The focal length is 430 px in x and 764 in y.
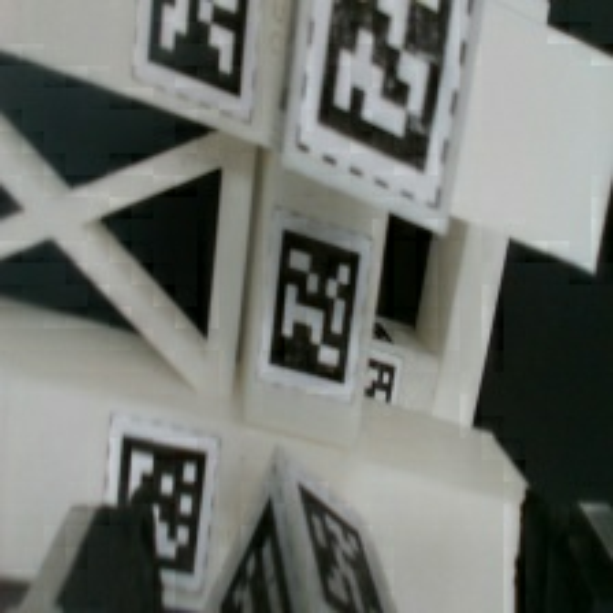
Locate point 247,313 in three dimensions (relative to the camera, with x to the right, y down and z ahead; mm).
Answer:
(-16, 2, 108)

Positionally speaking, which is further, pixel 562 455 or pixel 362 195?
pixel 562 455

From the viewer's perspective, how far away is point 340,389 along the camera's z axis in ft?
0.355

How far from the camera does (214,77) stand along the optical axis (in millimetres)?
93

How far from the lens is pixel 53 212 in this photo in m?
0.097

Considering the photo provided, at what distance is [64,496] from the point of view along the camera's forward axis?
9.9cm

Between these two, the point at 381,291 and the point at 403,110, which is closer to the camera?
the point at 403,110

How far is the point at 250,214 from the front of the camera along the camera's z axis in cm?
11.0

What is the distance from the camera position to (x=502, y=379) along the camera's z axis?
0.228 m

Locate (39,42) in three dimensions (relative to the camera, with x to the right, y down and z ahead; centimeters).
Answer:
(-5.4, -2.9, 8.6)

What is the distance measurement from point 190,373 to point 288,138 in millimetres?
55

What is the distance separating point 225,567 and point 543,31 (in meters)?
0.102

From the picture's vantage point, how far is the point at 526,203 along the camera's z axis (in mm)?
109

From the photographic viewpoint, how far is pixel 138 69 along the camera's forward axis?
9.0cm

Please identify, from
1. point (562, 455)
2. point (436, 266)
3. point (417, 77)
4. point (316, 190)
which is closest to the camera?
point (417, 77)

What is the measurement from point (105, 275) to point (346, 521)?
65 mm

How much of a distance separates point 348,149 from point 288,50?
0.083 feet

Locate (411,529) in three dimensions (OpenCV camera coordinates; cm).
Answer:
(2.7, 3.5, 11.7)

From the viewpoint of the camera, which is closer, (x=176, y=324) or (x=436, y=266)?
(x=176, y=324)

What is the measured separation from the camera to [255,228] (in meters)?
0.105

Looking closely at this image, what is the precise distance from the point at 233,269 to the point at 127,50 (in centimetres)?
3.6

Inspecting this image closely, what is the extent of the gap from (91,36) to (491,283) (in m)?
0.160

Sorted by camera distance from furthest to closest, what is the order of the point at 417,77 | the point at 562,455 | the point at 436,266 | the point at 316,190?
the point at 562,455 > the point at 436,266 > the point at 316,190 > the point at 417,77
